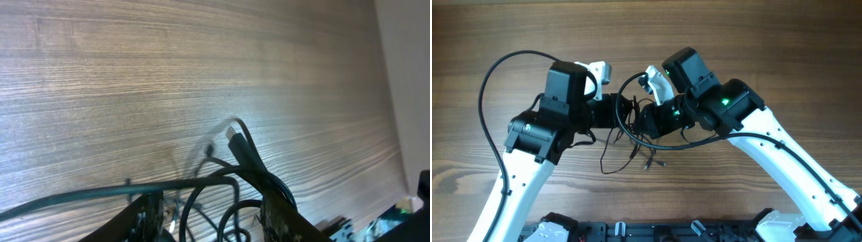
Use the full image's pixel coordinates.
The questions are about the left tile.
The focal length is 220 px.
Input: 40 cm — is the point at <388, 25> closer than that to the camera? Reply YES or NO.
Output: NO.
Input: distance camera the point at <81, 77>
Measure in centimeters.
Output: 28.9 cm.
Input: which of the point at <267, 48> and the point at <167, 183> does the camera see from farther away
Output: The point at <267, 48>.
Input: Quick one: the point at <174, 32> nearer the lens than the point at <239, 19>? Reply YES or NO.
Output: YES.
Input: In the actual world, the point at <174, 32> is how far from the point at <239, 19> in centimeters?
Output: 14.8 cm.
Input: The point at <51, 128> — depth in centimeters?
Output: 26.7 cm.
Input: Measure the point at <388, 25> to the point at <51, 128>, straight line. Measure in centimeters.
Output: 96.5 cm.
